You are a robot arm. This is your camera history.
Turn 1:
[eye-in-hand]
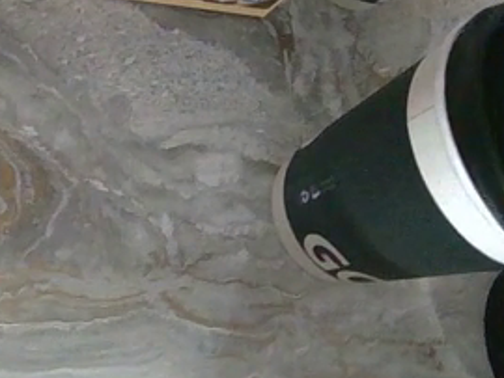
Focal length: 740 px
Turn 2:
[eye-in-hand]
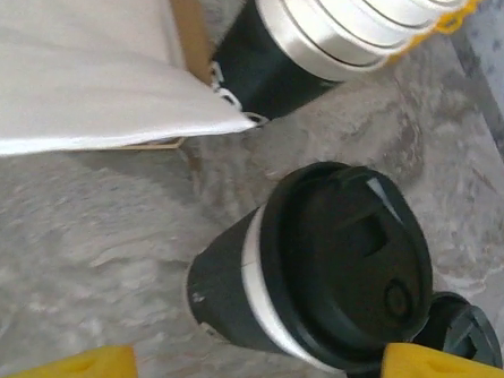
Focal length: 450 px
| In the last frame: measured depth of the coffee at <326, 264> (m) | 0.16 |
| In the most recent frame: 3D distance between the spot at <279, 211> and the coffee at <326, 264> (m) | 0.03 |
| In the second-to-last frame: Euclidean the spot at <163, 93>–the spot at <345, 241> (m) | 0.10 |
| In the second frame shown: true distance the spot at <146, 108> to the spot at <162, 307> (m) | 0.12 |
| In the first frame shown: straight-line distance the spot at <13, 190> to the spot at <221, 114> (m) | 0.10 |
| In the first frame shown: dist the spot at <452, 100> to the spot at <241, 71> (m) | 0.13 |
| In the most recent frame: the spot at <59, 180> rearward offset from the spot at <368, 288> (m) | 0.08 |
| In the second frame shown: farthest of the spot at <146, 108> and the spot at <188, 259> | spot at <188, 259> |
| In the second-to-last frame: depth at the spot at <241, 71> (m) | 0.34 |
